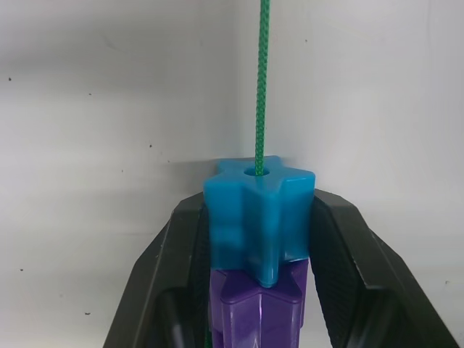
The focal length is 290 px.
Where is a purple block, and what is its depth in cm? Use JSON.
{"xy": [254, 315], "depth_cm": 8.6}
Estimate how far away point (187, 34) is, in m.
0.087
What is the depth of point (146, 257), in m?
0.066
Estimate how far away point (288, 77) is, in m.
0.092
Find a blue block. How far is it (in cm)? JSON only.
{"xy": [258, 213], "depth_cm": 7.8}
